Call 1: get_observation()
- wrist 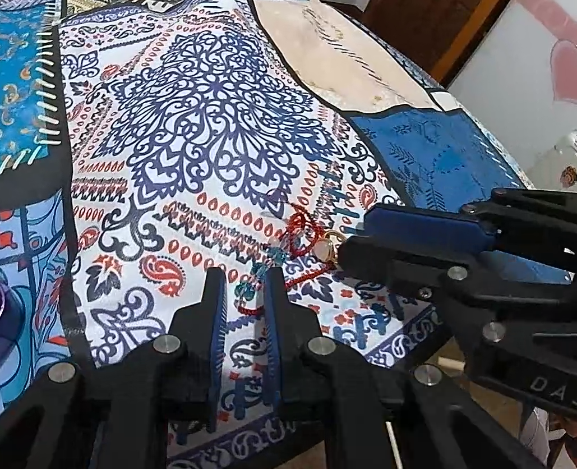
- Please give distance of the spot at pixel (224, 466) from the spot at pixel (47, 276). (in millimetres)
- about 105 mm
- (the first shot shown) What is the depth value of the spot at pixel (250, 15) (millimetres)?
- about 232 mm
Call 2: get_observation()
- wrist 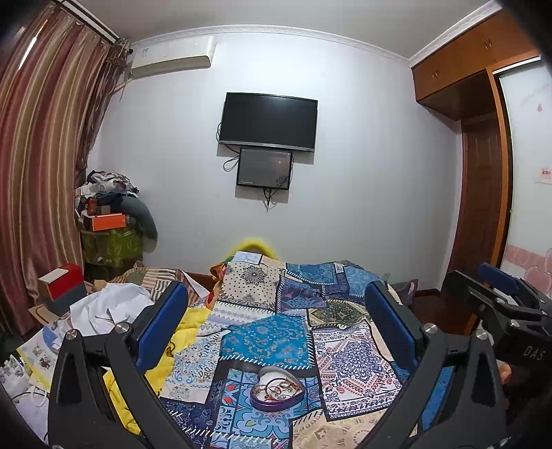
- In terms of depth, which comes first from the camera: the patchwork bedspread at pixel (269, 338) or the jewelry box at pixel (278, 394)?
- the jewelry box
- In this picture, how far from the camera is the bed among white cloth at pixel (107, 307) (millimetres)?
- about 583 mm
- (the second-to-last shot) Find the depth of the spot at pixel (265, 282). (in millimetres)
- about 118 mm
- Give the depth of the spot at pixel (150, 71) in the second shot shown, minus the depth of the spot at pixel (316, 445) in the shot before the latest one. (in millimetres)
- 1291 mm
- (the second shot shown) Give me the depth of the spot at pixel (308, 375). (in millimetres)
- about 370 mm
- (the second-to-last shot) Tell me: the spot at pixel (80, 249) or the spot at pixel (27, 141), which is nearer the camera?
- the spot at pixel (80, 249)
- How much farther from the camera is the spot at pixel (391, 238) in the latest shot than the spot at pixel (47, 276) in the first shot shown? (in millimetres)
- 1630 mm
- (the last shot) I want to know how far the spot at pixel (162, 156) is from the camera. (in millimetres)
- about 1558 mm
